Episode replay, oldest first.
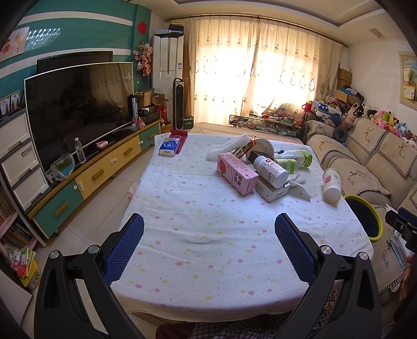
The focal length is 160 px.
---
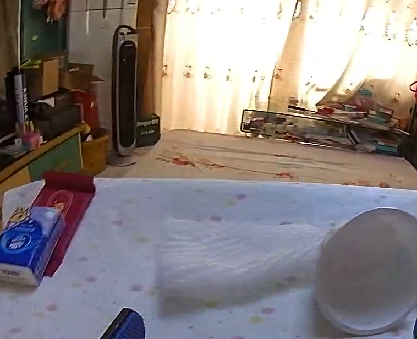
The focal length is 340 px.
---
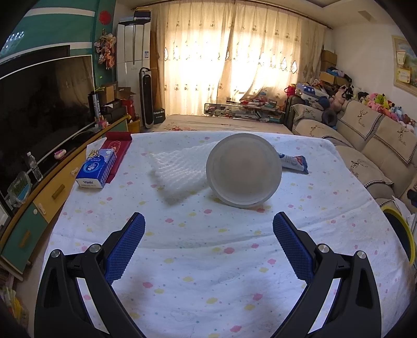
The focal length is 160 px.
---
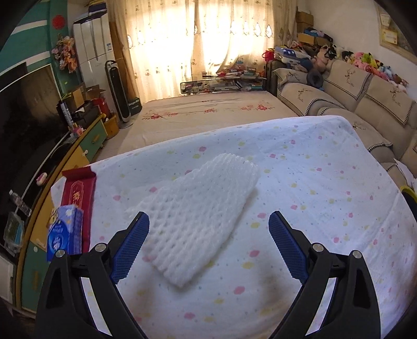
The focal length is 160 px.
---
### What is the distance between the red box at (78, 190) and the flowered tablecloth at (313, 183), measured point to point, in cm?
32.0 cm

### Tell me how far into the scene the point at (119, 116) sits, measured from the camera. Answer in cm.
188.7 cm

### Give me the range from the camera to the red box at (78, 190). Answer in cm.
16.9 cm

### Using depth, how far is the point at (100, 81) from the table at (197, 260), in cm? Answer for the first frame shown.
189.3 cm

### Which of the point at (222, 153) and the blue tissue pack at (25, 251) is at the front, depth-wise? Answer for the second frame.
the blue tissue pack at (25, 251)

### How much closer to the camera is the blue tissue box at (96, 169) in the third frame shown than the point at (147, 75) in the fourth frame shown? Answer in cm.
183.8 cm

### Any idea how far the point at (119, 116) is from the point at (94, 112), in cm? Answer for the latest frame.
51.7 cm

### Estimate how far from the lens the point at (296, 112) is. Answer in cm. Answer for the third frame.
182.3 cm

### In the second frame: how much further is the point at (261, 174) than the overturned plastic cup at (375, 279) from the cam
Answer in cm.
162.5 cm

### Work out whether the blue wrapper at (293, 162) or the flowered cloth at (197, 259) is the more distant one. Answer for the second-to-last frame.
the blue wrapper

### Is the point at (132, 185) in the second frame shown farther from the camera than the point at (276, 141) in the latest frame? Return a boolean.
true

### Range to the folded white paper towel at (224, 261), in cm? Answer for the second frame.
27.5 cm

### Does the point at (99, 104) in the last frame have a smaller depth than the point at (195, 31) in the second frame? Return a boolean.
true

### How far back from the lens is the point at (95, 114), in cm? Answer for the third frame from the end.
222.2 cm

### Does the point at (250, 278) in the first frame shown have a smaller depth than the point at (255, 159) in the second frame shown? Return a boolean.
true

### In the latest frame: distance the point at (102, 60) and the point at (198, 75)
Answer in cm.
150.1 cm

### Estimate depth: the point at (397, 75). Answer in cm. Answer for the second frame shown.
240.8 cm

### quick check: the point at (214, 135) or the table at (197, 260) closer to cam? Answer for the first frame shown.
the table at (197, 260)

